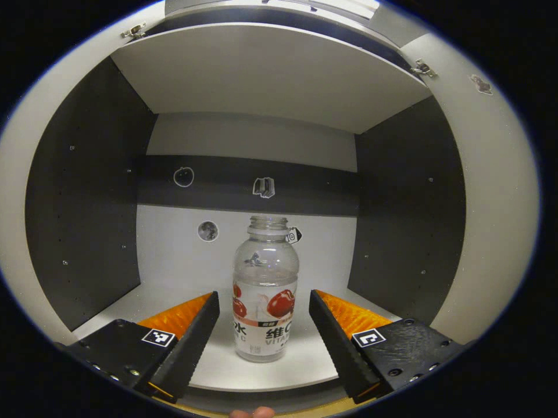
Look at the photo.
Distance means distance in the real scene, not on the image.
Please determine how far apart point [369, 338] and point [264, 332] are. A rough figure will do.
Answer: The distance is about 11 centimeters.
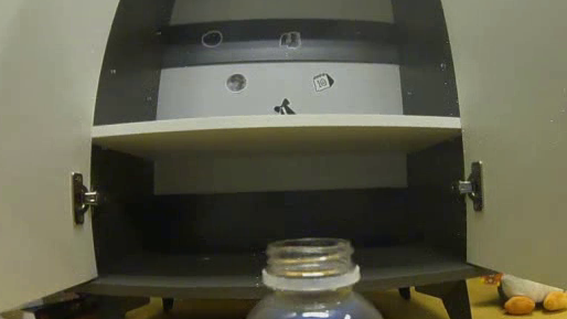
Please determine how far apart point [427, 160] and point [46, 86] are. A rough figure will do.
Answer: The distance is about 51 centimeters.
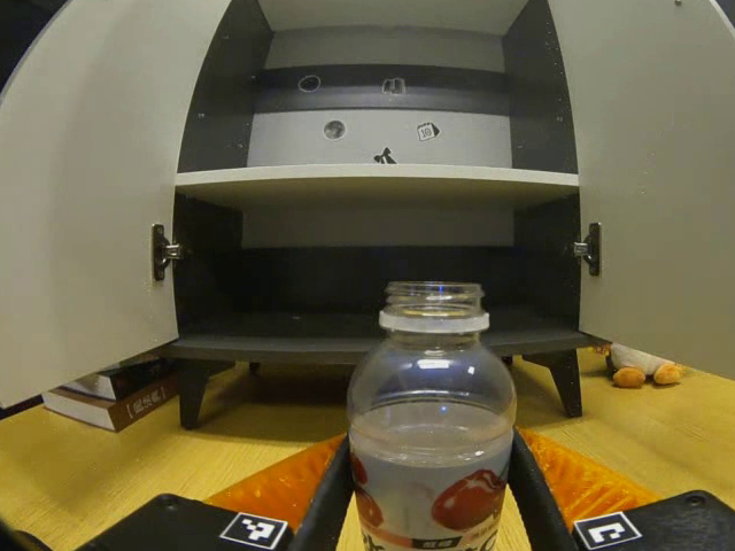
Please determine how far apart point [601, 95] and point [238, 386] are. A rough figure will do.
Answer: The distance is about 67 centimeters.
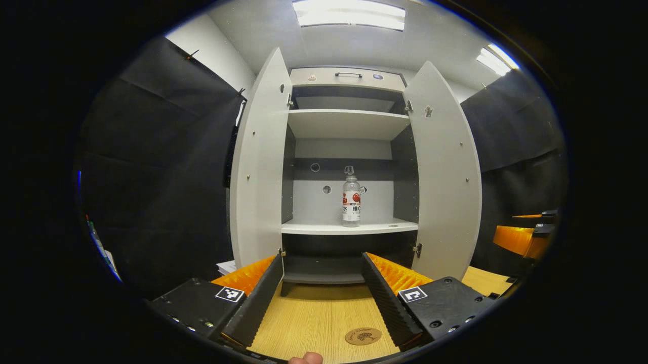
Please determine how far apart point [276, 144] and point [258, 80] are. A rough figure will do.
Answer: The distance is about 20 centimeters.
